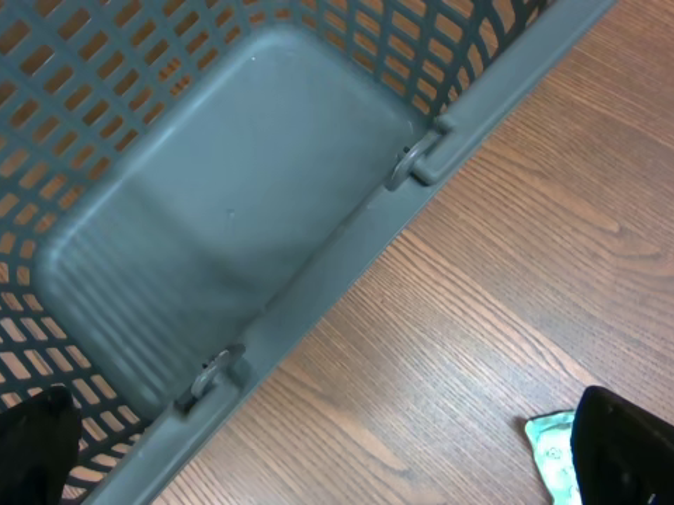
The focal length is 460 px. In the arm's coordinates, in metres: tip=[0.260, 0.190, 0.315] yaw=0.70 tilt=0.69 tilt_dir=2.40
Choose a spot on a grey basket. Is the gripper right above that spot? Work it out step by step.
Grey basket: pixel (148, 166)
Spot straight below the gripper: (341, 374)
Error right in the image ≈ -0.188 m
Error up in the image ≈ 0.198 m
Image right, in the arm's axes = (cos(yaw), sin(yaw)) = (cos(0.70), sin(0.70)) = (0.765, 0.644)
Image up, in the arm's axes = (-sin(yaw), cos(yaw)) = (-0.644, 0.765)
Move = error right × image right + error up × image up = -0.188 × (0.765, 0.644) + 0.198 × (-0.644, 0.765) = (-0.271, 0.030) m
Goal = tip + move = (0.260, 0.190) + (-0.271, 0.030) = (-0.011, 0.220) m
Length of the move = √((-0.271)² + 0.030²) = 0.273 m
Lined up (within 0.02 m)? 0.273 ≥ 0.02, so no
